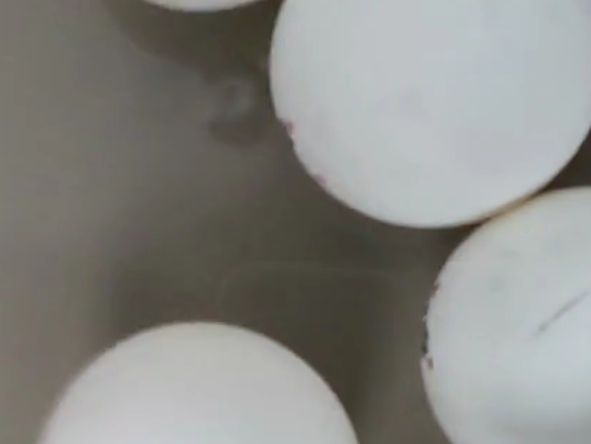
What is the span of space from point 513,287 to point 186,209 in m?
0.053

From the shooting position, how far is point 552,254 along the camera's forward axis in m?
0.152

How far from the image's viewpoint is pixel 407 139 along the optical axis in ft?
0.498

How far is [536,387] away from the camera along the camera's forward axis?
0.486ft

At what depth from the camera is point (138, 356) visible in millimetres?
144

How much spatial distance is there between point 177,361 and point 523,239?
43mm

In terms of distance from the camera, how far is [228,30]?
0.187 metres

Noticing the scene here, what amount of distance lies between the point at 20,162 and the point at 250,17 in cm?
3.9

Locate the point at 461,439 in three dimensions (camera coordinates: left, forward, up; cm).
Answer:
(-1.9, 15.4, -2.6)

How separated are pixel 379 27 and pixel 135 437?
55 millimetres

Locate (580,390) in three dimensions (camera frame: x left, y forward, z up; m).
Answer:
(-0.031, 0.148, -0.019)

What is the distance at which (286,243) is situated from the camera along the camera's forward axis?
185mm

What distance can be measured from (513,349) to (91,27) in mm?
78

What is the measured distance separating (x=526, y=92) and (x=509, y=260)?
1.9 cm

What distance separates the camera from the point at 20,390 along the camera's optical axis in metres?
0.183

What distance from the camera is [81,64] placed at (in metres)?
0.186

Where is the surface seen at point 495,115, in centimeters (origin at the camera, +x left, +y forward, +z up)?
(-2.3, 15.2, 1.2)

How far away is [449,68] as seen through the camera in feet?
0.497
